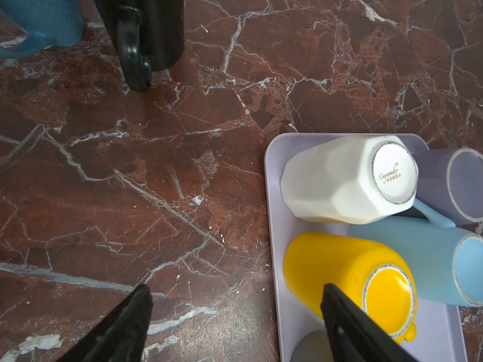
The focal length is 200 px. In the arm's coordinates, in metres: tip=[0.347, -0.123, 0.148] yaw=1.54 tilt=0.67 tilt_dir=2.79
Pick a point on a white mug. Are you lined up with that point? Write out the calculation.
White mug: at (349, 181)
Where the gripper would land, going straight down: (204, 250)
Gap right in the picture ≈ 0.101 m
Gap up in the picture ≈ 0.059 m
Picture right, in the arm's axes = (cos(yaw), sin(yaw)) = (cos(1.54), sin(1.54)) = (0.031, 1.000)
Picture up, in the arm's axes = (-sin(yaw), cos(yaw)) = (-1.000, 0.031)
Move = gap right × picture right + gap up × picture up = 0.101 × (0.031, 1.000) + 0.059 × (-1.000, 0.031) = (-0.056, 0.103) m
Target = tip + move = (0.347, -0.123) + (-0.056, 0.103) = (0.291, -0.020) m
Length of the move = √((-0.056)² + 0.103²) = 0.117 m
Lined up (within 0.02 m)? 0.117 ≥ 0.02, so no
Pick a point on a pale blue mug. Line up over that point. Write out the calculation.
Pale blue mug: at (450, 258)
Where the gripper would land, going straight down: (204, 250)
Gap right in the picture ≈ 0.201 m
Gap up in the picture ≈ -0.001 m
Picture right, in the arm's axes = (cos(yaw), sin(yaw)) = (cos(1.54), sin(1.54)) = (0.031, 1.000)
Picture up, in the arm's axes = (-sin(yaw), cos(yaw)) = (-1.000, 0.031)
Move = gap right × picture right + gap up × picture up = 0.201 × (0.031, 1.000) + (-0.001) × (-1.000, 0.031) = (0.007, 0.201) m
Target = tip + move = (0.347, -0.123) + (0.007, 0.201) = (0.354, 0.078) m
Length of the move = √(0.007² + 0.201²) = 0.201 m
Lined up already (within 0.02 m)? 0.201 ≥ 0.02, so no
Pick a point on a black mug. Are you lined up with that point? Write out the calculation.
Black mug: at (144, 24)
Where the gripper would land, going straight down: (204, 250)
Gap right in the picture ≈ -0.062 m
Gap up in the picture ≈ 0.187 m
Picture right, in the arm's axes = (cos(yaw), sin(yaw)) = (cos(1.54), sin(1.54)) = (0.031, 1.000)
Picture up, in the arm's axes = (-sin(yaw), cos(yaw)) = (-1.000, 0.031)
Move = gap right × picture right + gap up × picture up = -0.062 × (0.031, 1.000) + 0.187 × (-1.000, 0.031) = (-0.189, -0.056) m
Target = tip + move = (0.347, -0.123) + (-0.189, -0.056) = (0.158, -0.179) m
Length of the move = √((-0.189)² + (-0.056)²) = 0.197 m
Lined up (within 0.02 m)? 0.197 ≥ 0.02, so no
